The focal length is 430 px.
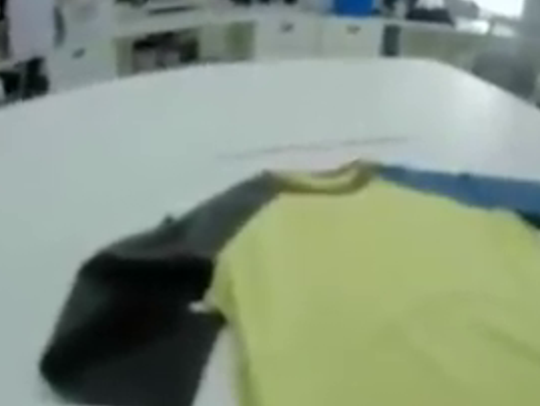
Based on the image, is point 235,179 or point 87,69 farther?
point 87,69

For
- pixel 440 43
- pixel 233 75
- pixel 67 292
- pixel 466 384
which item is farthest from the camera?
pixel 440 43

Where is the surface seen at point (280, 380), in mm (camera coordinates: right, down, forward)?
(4, 111, 252)

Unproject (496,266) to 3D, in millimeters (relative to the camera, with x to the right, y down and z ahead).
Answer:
(202, 53, 341)

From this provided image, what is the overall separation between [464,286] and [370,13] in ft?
8.52

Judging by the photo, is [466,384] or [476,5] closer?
[466,384]

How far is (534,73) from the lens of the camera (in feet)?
7.67

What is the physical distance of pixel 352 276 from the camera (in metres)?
0.34

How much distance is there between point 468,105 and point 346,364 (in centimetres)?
71.7

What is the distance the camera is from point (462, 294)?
0.31 metres

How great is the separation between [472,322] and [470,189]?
0.22 metres

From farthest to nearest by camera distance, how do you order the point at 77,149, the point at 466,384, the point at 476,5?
the point at 476,5 > the point at 77,149 > the point at 466,384

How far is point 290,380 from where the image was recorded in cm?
25.2

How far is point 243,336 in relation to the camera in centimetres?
28.4

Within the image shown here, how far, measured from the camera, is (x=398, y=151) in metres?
0.57

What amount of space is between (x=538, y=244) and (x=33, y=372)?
0.47 m

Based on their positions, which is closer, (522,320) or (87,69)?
(522,320)

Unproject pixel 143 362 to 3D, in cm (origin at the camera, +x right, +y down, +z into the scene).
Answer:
(-9.0, 10.4, 26.9)

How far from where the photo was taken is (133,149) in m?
0.60

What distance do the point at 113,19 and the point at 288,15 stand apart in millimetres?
970

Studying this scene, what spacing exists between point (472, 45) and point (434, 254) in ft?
9.70

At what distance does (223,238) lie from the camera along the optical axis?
38.0cm

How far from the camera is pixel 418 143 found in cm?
59.5
